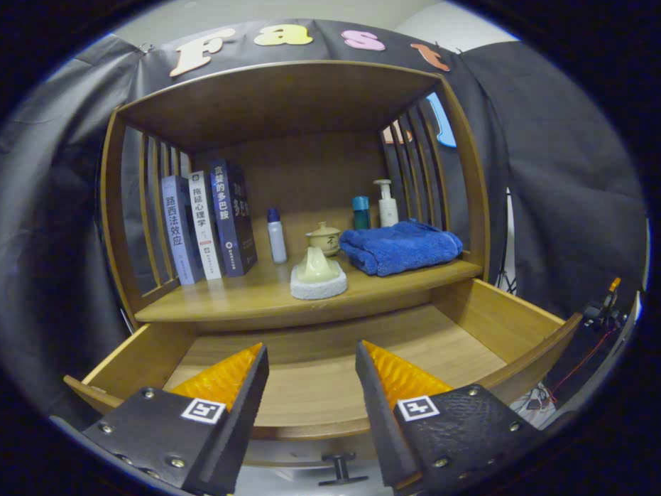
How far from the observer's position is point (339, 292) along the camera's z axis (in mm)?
283

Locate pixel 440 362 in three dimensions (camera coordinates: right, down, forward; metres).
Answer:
(0.158, 0.179, 0.262)

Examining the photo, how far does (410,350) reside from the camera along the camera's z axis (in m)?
0.307

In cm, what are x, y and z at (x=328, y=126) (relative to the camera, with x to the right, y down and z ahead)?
(0.0, -36.0, 52.8)

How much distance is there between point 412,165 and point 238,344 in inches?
21.54

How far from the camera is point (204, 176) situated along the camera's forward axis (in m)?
0.401

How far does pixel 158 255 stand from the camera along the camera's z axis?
0.342 m

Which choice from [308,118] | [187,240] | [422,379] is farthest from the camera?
[308,118]

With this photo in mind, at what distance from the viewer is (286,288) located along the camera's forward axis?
328 mm

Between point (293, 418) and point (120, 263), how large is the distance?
12.62 inches

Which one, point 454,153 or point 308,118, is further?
point 454,153

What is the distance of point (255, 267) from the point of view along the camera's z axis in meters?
0.498

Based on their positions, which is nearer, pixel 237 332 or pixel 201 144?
pixel 237 332

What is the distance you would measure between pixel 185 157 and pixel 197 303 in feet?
1.548

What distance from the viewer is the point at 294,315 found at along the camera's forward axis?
1.321 feet

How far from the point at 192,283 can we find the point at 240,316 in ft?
0.719

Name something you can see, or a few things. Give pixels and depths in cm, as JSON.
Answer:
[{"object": "small lidded pot", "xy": [324, 238], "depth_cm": 50.3}]

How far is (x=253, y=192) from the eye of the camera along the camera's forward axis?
572mm
